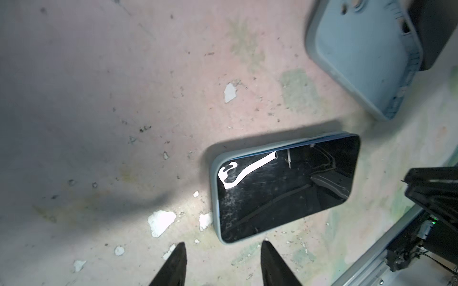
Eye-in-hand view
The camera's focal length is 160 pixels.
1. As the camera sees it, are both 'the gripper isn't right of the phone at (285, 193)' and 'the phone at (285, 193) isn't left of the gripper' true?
yes
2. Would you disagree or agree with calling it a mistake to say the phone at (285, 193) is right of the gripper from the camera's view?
disagree
